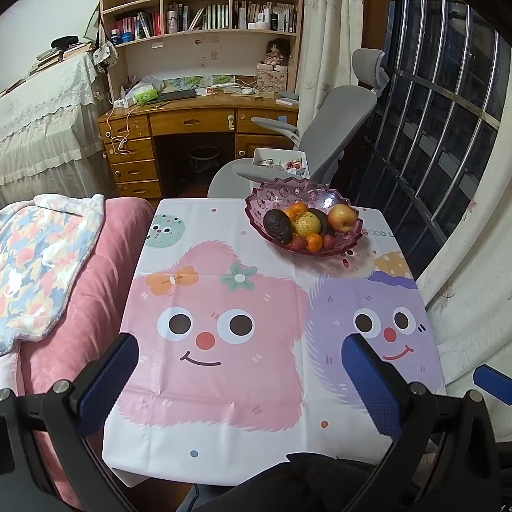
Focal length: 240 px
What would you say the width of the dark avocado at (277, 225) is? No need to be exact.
around 7 centimeters
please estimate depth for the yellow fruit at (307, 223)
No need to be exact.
around 50 centimeters
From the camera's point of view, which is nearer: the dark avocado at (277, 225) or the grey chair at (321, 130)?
the dark avocado
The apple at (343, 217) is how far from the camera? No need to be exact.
around 48 centimeters
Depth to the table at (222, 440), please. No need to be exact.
around 30 centimeters
